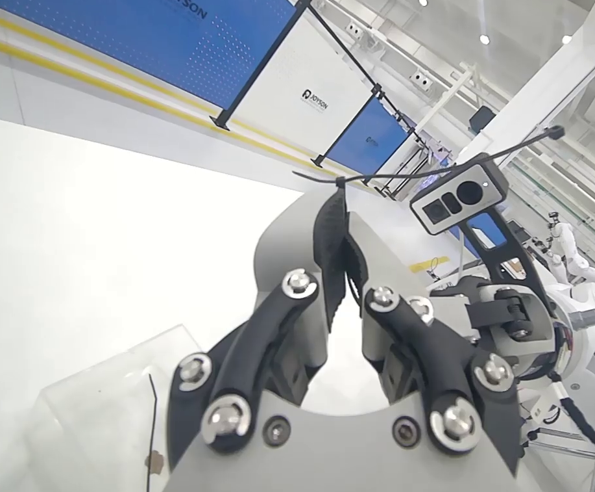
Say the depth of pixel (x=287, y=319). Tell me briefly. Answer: The depth of pixel (x=287, y=319) is 3.4 in.
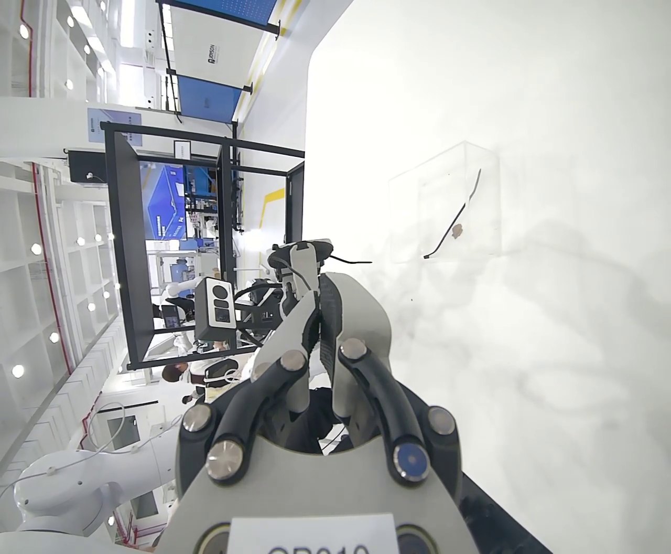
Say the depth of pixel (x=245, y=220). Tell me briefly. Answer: The depth of pixel (x=245, y=220) is 153.5 in.
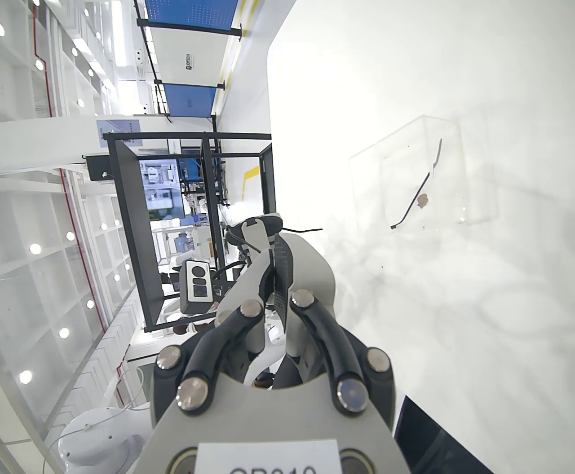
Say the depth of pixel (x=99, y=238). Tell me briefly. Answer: The depth of pixel (x=99, y=238) is 144.8 in.
